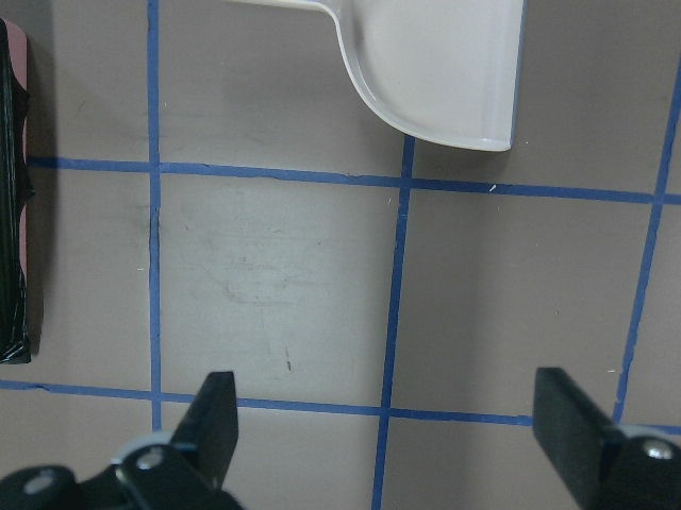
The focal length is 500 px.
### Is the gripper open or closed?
The gripper is open, with its two fingers wide apart.

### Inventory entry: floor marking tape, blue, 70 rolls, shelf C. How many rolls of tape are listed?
70 rolls

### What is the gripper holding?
Nothing.

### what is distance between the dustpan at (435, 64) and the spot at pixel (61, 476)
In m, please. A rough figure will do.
0.43

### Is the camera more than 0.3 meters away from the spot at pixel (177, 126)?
yes

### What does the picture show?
A robot gripper's view of a grey tiled surface marked with blue lines, with a white dustpan-like object at the top and a black and pink object at the left edge.

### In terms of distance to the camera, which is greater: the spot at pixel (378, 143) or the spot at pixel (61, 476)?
spot at pixel (378, 143)

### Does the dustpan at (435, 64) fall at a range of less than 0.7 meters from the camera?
yes

